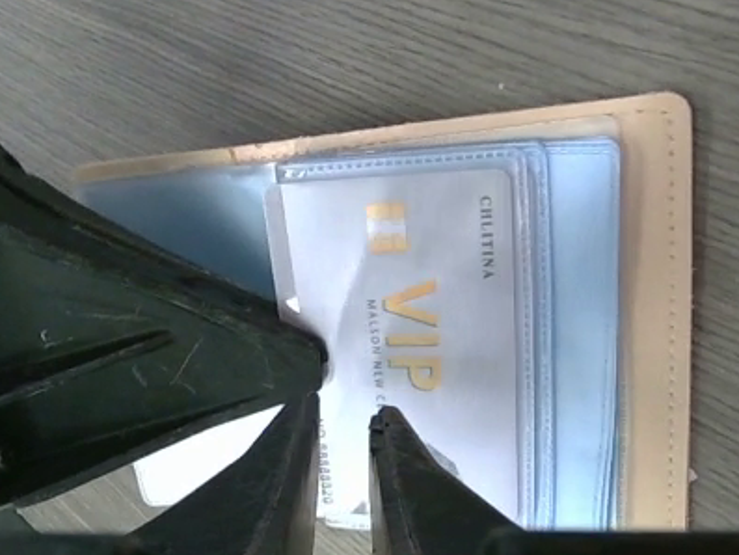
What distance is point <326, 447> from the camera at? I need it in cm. 18.0 cm
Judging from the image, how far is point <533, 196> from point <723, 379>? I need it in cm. 5.4 cm
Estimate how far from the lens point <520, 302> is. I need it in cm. 15.6 cm
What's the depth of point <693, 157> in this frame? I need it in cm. 14.8 cm
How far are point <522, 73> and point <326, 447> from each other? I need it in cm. 9.9 cm
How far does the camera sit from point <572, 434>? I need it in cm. 15.9 cm
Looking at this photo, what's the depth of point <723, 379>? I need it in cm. 15.0 cm
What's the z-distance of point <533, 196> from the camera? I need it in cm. 15.2 cm
